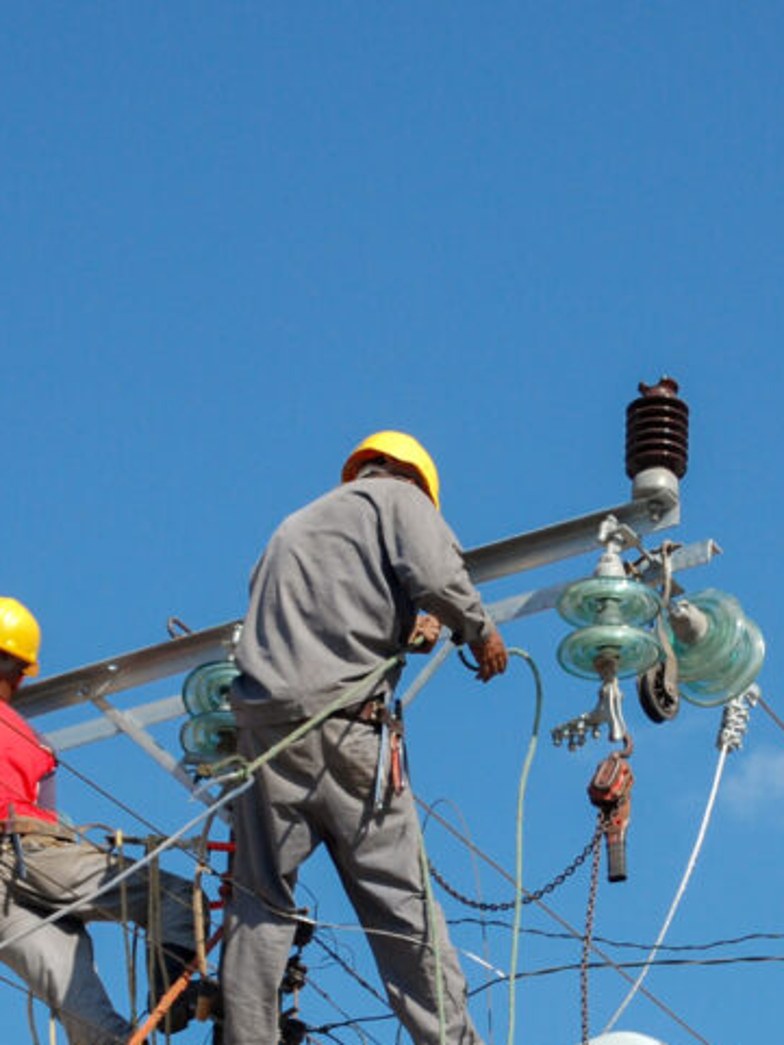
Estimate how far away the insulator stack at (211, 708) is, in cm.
1831.2
